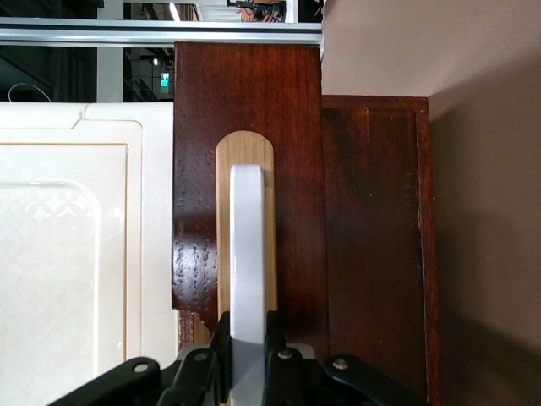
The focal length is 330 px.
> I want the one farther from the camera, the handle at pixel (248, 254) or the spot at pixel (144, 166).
The spot at pixel (144, 166)
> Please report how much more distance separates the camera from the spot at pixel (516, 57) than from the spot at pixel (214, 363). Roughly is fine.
6 cm
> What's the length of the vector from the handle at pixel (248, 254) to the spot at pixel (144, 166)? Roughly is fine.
16 cm
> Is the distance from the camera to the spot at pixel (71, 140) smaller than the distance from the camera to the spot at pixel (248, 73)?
Nope
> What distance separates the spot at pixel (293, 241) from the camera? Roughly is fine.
17 cm
